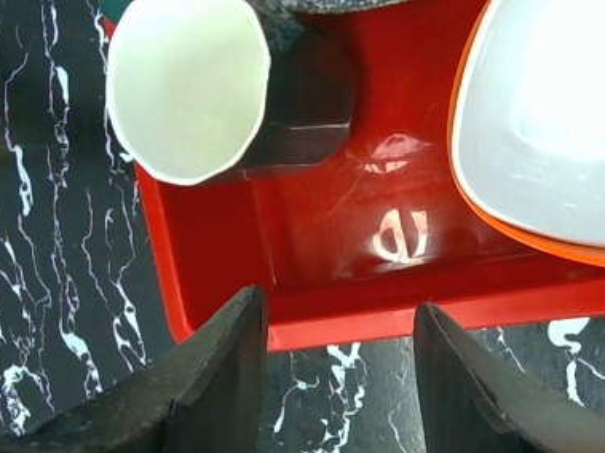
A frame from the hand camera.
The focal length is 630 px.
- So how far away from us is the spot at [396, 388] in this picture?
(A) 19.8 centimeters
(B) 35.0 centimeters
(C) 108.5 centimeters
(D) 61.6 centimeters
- (B)
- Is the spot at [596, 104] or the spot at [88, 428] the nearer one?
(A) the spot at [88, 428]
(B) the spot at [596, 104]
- (A)
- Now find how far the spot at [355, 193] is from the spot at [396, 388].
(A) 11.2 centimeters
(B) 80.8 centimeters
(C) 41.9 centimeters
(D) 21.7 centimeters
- (A)
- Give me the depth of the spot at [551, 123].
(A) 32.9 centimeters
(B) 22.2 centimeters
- (B)
